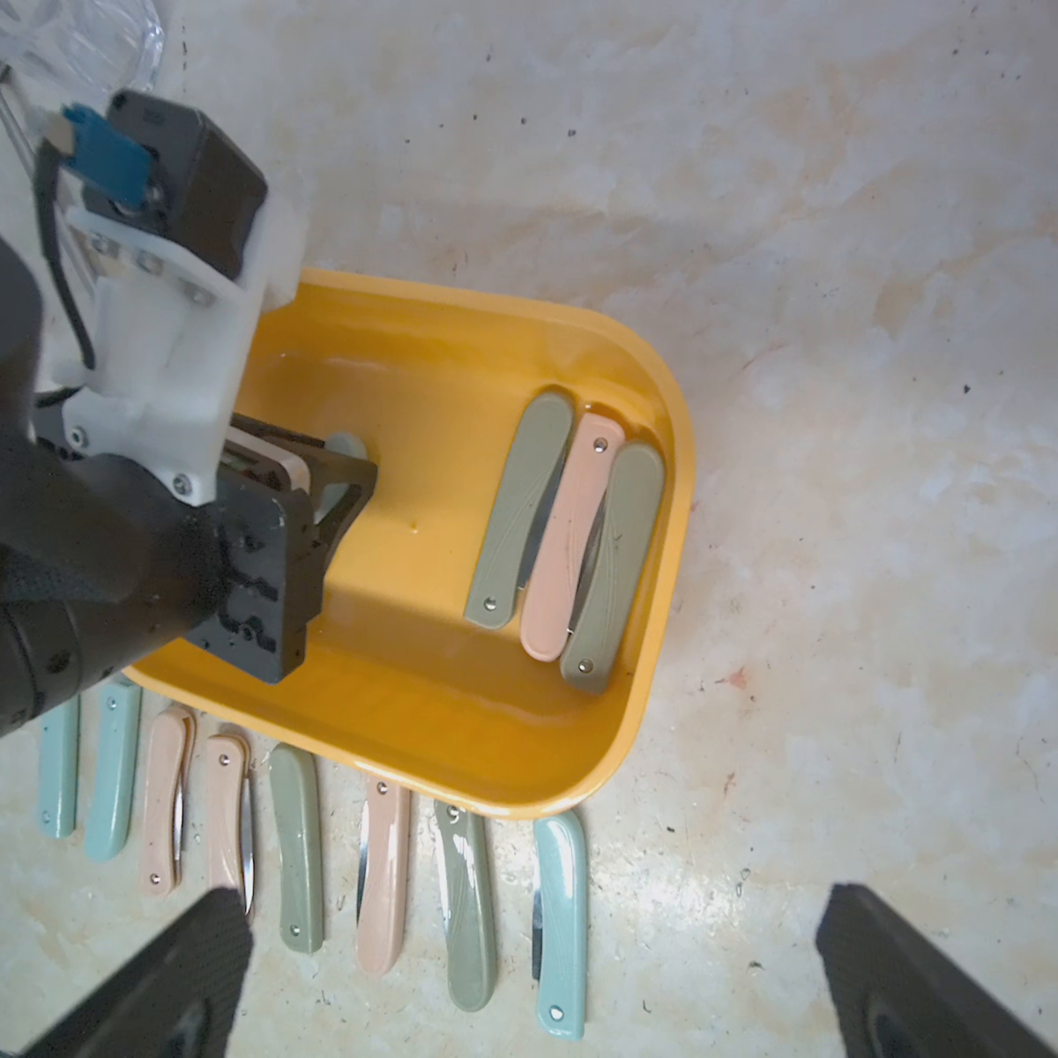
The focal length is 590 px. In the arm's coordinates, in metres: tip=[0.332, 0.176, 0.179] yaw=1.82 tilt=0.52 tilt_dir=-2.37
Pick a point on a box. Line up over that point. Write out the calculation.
Box: pixel (438, 724)
Going straight down, the gripper lands at: (630, 711)
Gap right in the image ≈ -0.084 m
Gap up in the image ≈ -0.020 m
Image right, in the arm's axes = (cos(yaw), sin(yaw)) = (cos(1.82), sin(1.82)) = (-0.247, 0.969)
Image up, in the arm's axes = (-sin(yaw), cos(yaw)) = (-0.969, -0.247)
Move = gap right × image right + gap up × image up = -0.084 × (-0.247, 0.969) + (-0.020) × (-0.969, -0.247) = (0.040, -0.076) m
Target = tip + move = (0.332, 0.176) + (0.040, -0.076) = (0.372, 0.100) m
Distance to move = √(0.040² + (-0.076)²) = 0.086 m
Lined up already (within 0.02 m)? 0.086 ≥ 0.02, so no
